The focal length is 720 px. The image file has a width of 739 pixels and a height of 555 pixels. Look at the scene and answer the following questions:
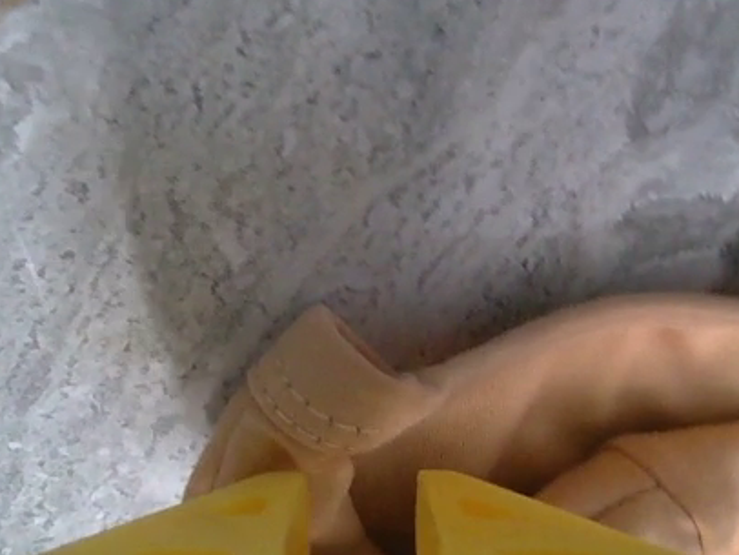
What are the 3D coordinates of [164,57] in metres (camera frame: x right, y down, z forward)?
(-0.019, -0.021, 0.066)

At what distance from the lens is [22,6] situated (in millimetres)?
59

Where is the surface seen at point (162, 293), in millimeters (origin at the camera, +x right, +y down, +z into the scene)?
(-24, 2, 84)

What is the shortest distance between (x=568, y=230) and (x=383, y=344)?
0.031 m

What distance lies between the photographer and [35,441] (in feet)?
0.303

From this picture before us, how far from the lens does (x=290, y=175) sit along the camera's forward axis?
0.079 m

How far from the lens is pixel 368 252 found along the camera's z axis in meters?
0.090

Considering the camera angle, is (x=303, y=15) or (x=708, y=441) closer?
(x=303, y=15)

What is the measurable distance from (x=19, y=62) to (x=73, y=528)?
7.3cm

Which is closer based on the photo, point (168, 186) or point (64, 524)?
point (168, 186)

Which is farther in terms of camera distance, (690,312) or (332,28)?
(690,312)

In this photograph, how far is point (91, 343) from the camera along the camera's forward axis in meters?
0.085

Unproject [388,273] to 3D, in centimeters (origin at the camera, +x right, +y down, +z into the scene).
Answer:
(0.2, -0.1, 9.4)

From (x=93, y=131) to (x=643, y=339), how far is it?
80 millimetres

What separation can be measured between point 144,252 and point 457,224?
39 mm

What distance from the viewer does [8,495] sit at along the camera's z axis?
9.7cm

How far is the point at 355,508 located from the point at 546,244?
1.79 inches

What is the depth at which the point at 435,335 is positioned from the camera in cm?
10.5

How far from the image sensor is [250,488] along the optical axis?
0.082 meters

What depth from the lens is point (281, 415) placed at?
0.289 feet
